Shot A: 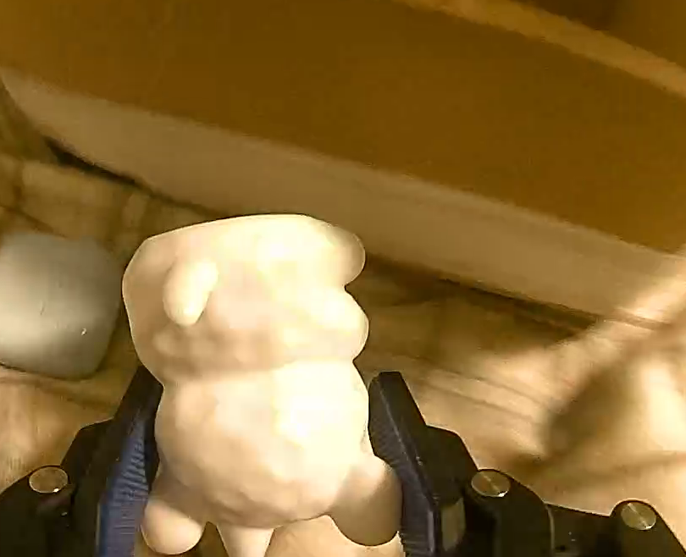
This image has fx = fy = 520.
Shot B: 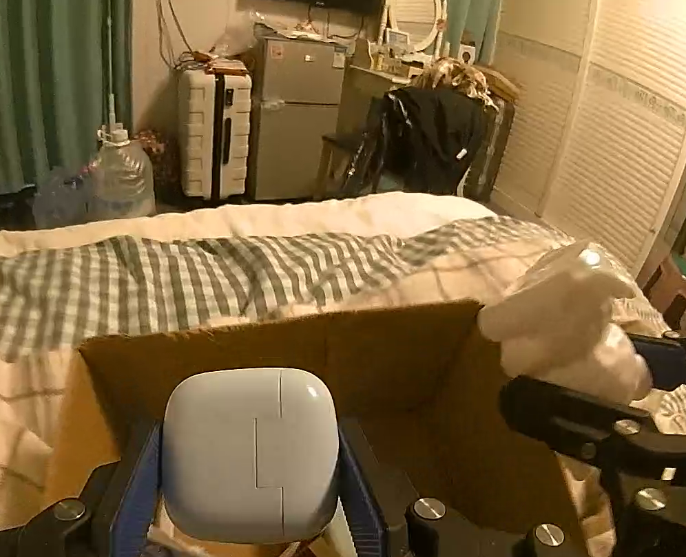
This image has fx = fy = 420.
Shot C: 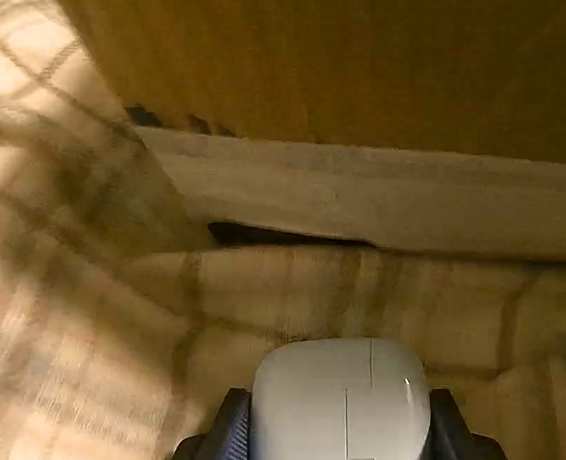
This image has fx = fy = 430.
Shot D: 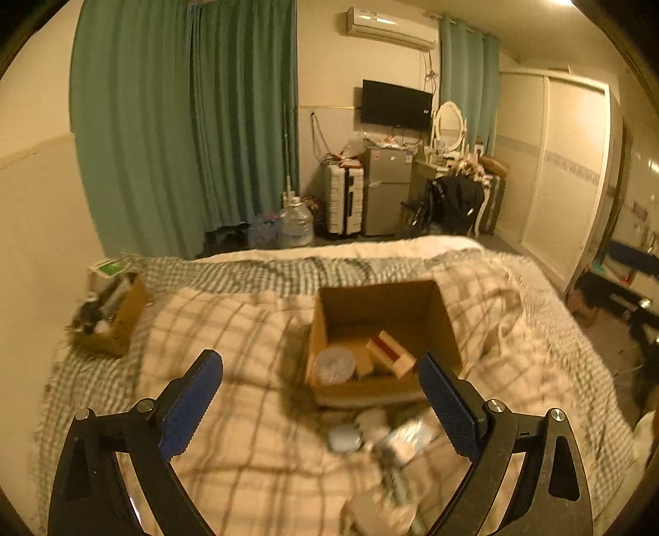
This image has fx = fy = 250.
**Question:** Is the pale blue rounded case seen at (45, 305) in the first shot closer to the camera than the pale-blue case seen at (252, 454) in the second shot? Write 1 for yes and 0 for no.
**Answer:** 0

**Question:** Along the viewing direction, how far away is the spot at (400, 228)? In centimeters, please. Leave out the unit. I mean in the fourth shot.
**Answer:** 186.5

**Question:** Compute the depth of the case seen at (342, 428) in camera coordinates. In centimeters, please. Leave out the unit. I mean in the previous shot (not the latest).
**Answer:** 9.6

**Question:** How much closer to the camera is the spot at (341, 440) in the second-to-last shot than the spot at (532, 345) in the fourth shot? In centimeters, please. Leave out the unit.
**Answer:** 26.1

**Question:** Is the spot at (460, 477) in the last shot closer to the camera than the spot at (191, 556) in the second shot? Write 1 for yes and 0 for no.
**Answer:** 0

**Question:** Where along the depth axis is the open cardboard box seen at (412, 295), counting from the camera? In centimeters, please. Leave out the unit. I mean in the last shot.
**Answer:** 44.3

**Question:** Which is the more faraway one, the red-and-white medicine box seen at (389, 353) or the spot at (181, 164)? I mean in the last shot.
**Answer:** spot at (181, 164)

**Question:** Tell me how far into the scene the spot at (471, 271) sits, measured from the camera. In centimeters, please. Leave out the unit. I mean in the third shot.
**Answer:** 11.9

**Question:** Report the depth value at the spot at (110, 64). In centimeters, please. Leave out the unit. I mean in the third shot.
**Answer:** 7.6

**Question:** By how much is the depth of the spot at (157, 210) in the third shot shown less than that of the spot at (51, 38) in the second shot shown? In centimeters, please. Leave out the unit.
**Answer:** 125.0

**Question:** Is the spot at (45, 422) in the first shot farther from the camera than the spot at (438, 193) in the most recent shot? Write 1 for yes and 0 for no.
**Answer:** 0

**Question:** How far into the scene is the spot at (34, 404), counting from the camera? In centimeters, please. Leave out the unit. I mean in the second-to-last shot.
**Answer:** 8.8

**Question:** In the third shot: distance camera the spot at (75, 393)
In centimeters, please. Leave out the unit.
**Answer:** 9.6

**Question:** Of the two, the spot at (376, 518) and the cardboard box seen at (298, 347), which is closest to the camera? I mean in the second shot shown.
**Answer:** spot at (376, 518)

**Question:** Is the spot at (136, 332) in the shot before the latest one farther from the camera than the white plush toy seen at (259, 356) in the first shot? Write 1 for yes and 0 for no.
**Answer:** 1

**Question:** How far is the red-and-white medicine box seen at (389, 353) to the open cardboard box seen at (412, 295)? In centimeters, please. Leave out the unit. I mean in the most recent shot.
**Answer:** 15.1

